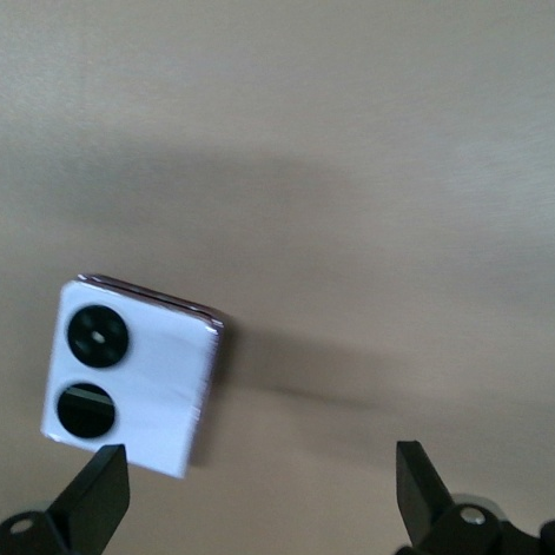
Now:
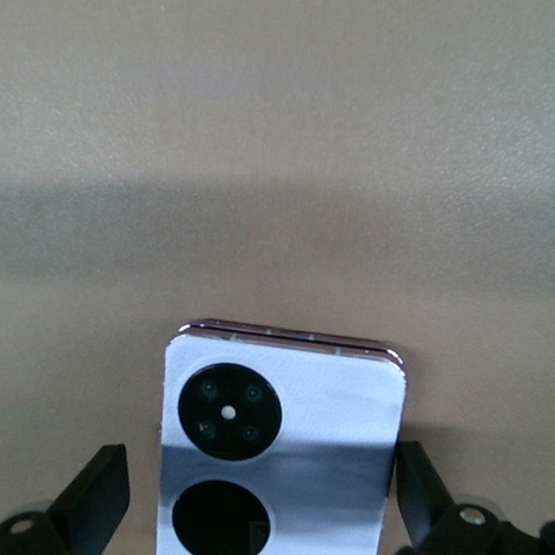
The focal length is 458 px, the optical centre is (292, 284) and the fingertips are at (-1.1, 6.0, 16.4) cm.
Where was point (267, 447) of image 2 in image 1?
[120, 363]
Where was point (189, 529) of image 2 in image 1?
[66, 413]
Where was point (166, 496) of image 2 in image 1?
[52, 388]
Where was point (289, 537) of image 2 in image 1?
[128, 425]
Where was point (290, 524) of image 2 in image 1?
[129, 416]
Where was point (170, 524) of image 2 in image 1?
[54, 408]
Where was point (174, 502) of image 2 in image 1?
[57, 393]
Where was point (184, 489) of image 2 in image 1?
[65, 385]
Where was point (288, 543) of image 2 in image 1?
[127, 429]
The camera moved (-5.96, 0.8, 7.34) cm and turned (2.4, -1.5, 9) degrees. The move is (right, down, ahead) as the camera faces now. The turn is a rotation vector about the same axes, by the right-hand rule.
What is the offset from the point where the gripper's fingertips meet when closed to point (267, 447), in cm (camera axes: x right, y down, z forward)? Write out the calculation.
Same point in image 1: (120, 363)
Lens distortion: small
Corrected for the turn = (120, 363) rotated by (-2.4, 1.5, -9) degrees = (148, 407)
Disparity in x = 148 - 267 = -119 px
Pixels from centre = 148 - 292 = -144 px
Depth = (focal length × move right - pixels from centre × move ahead) / disparity = (458 × (-5.96) - (-144) × 7.34) / (-119) = (-2729.68 - (-1056.96)) / (-119) = -1672.72 / (-119) = 14.1 cm
Right of the camera = (x - centre x) × depth / focal length = (267 - 292) × 14.1 / 458 = -0.8 cm
Down from the camera = (y - centre y) × depth / focal length = (447 - 284) × 14.1 / 458 = 5.0 cm
From the fingertips = (right, down, depth) - fingertips = (-0.8, 5.0, 14.1) - (-1.1, 6.0, 16.4) = (0.3, -1.0, -2.3) cm
Is that point where the fingertips would close? maybe
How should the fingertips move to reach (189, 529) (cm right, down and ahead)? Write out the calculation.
Same point in image 1: (66, 413)
Lens distortion: small
Corrected for the turn = (66, 413) rotated by (-2.4, 1.5, -9) degrees = (102, 465)
Disparity in x = 102 - 189 = -87 px
Pixels from centre = 102 - 292 = -190 px
Depth = (focal length × move right - pixels from centre × move ahead) / disparity = (458 × (-5.96) - (-190) × 7.34) / (-87) = (-2729.68 - (-1394.6)) / (-87) = -1335.08 / (-87) = 15.3 cm
Right of the camera = (x - centre x) × depth / focal length = (189 - 292) × 15.3 / 458 = -3.4 cm
Down from the camera = (y - centre y) × depth / focal length = (529 - 284) × 15.3 / 458 = 8.2 cm
From the fingertips = (right, down, depth) - fingertips = (-3.4, 8.2, 15.3) - (-1.1, 6.0, 16.4) = (-2.3, 2.2, -1.1) cm
Is that point where the fingertips would close? no
